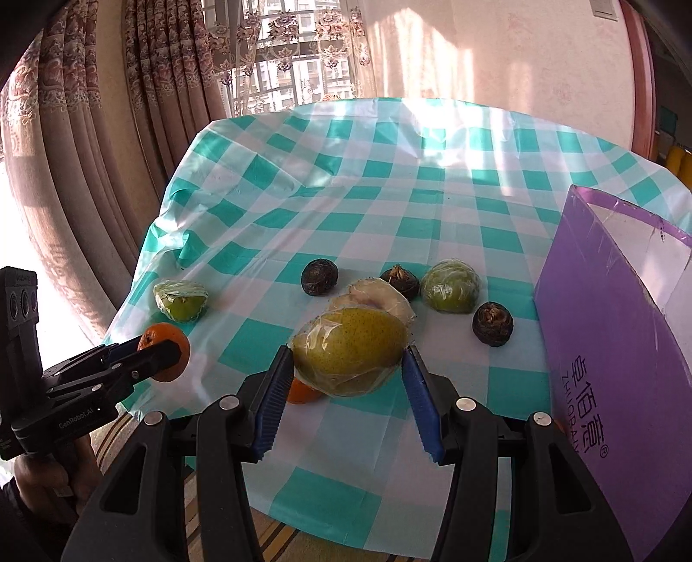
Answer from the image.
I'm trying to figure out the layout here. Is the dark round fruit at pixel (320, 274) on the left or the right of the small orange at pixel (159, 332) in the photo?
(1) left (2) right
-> 2
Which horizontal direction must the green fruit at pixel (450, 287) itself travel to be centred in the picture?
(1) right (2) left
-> 2
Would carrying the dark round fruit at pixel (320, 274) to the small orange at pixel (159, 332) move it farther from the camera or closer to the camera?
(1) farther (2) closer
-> 2
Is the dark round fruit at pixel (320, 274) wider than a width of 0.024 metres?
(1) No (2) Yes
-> 2
